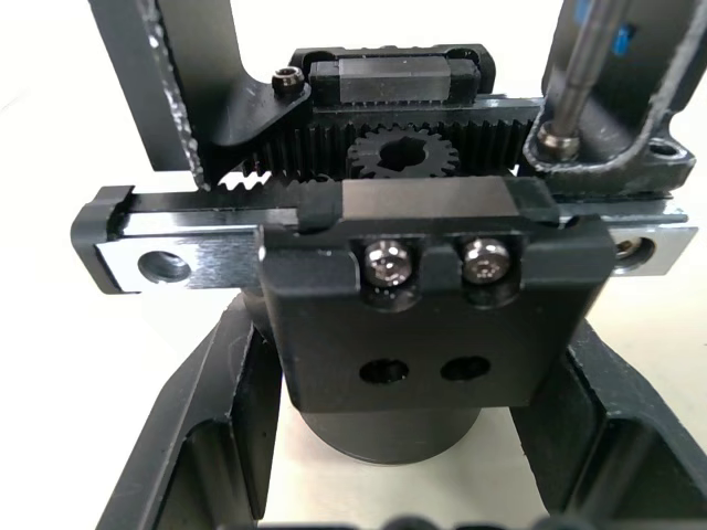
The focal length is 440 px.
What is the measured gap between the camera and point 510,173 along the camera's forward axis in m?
0.070

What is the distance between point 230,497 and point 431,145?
0.058 m

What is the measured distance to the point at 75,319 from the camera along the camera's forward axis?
0.123 meters

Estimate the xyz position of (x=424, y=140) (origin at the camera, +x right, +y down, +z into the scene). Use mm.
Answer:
(10, -18, 62)

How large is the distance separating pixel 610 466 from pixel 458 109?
56mm

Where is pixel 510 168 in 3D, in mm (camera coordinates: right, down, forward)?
(25, -15, 70)

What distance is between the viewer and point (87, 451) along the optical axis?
10.0 cm

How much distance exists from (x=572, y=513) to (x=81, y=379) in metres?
0.113

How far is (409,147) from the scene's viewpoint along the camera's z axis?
63mm

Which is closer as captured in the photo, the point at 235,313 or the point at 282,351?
the point at 282,351

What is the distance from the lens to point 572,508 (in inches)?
2.52

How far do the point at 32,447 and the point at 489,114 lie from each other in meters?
0.122

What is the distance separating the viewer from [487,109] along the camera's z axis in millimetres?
68

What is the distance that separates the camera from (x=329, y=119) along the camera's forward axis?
0.226 ft

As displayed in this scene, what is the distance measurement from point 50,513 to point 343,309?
92 mm

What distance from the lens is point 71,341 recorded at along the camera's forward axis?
118 mm

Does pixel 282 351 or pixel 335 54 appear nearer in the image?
pixel 282 351

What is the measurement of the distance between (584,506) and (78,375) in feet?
0.381

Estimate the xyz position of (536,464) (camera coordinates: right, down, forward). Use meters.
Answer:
(0.030, 0.033, 0.071)

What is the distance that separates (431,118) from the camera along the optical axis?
0.068 m
